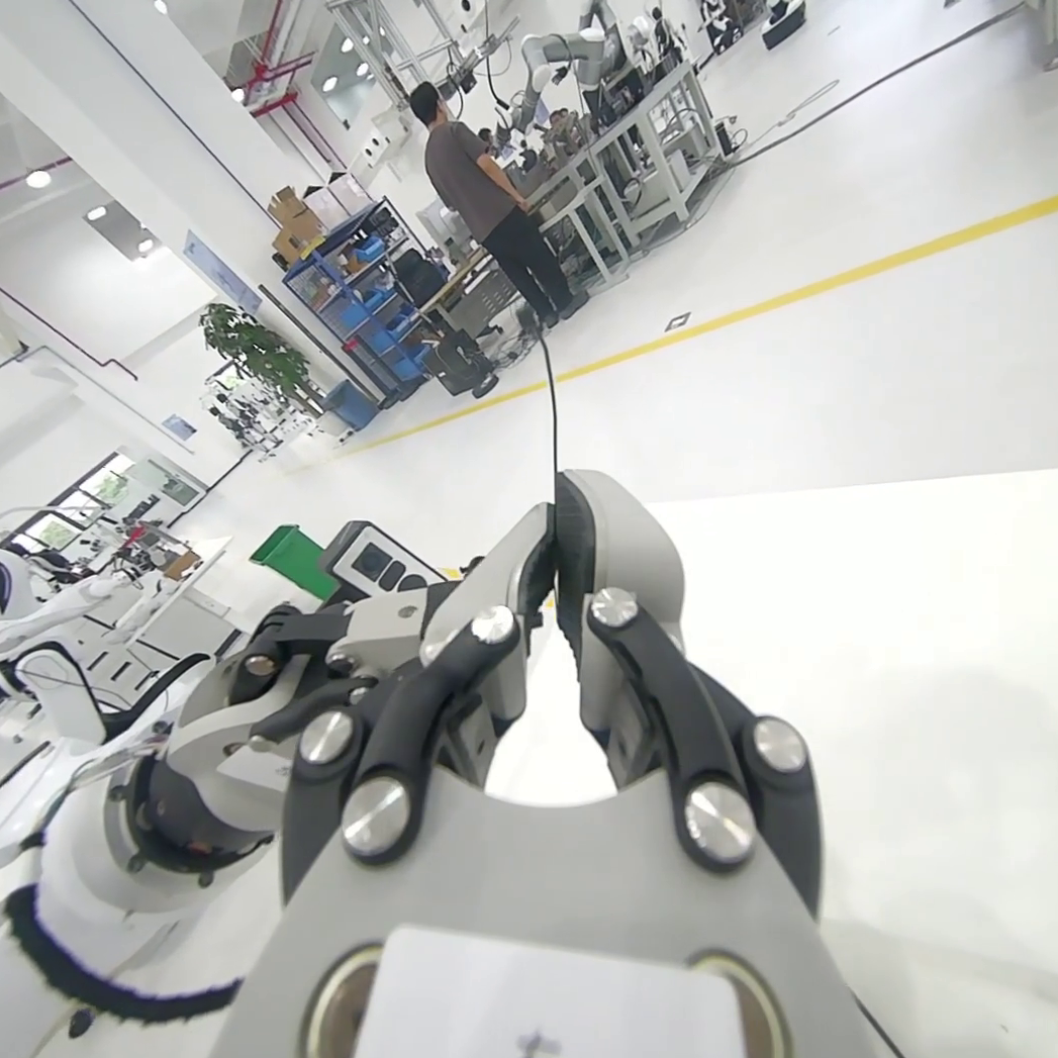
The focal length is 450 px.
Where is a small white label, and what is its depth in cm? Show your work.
Pixel: (453, 998)
Opposite edges: (372, 996), (735, 996)
Apparent size = 735 - 372 = 363 px
Real size ≈ 3.6 cm
Depth = focal length * real size / apparent size = 450 * 3.6 / 363 = 4.5 cm
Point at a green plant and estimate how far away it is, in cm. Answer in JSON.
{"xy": [232, 331], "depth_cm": 477.4}
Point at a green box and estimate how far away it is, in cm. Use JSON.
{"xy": [291, 554], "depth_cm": 230.4}
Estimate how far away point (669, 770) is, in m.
0.064
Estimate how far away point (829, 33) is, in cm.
423.1
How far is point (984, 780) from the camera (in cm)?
21.6
